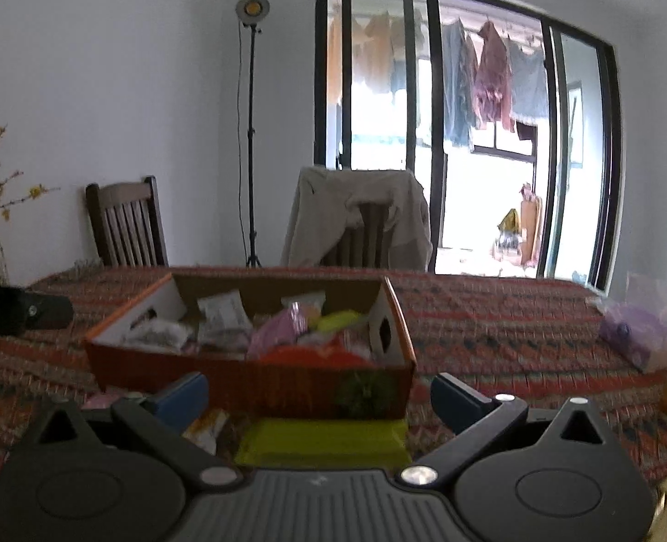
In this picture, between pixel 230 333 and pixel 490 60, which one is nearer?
pixel 230 333

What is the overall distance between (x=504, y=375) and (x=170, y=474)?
15.99 inches

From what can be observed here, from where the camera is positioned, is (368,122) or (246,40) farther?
(368,122)

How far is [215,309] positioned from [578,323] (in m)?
0.612

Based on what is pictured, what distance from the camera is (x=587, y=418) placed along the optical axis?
0.063 metres

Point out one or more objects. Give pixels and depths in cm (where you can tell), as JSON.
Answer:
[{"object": "orange cardboard box", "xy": [246, 384], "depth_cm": 27.6}, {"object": "lime-green packet", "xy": [320, 441], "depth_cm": 24.4}, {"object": "purple plastic bag", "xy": [642, 335]}]

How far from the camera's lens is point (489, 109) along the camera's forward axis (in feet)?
9.270

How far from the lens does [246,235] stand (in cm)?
198.3

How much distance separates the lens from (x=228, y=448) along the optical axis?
0.253m

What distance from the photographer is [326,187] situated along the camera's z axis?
126.1 cm

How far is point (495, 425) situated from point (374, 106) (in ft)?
7.345

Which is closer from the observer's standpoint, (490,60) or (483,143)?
(490,60)

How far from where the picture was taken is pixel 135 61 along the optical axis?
3.123 ft

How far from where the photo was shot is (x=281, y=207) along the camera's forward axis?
200.0 cm

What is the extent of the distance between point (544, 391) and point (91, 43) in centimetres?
135.9

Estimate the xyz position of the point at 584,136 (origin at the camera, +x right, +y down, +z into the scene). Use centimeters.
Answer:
(206.7, -115.0, 209.7)

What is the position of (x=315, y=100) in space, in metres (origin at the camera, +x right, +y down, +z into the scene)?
(-0.100, -1.040, 1.898)

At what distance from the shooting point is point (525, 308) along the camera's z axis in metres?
0.567
